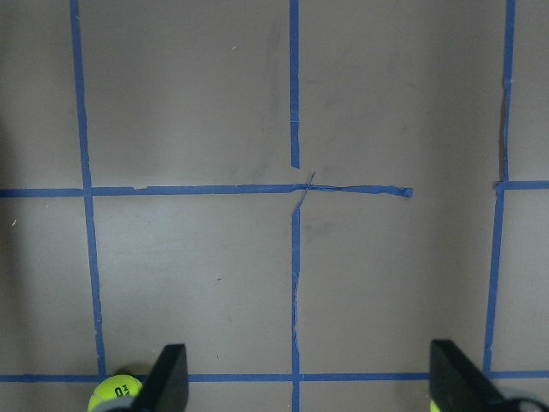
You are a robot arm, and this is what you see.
Say whether the surface at 440,229 is located less than 30 inches from the camera that shot this. -> yes
Not the pixel distance, the real one: how far is the surface at 521,195 from the surface at 69,133, in inches? Roughly is fine. -> 21
Where along the depth axis is the surface at 58,317, counting from the camera, in inches? Roughly is fine. -> 19
Distance of the surface at 521,195 from the lens, in inches? Roughly is fine. -> 18
Guess how far the surface at 69,133 is from the lens. (in inches) Roughly is fine. -> 18
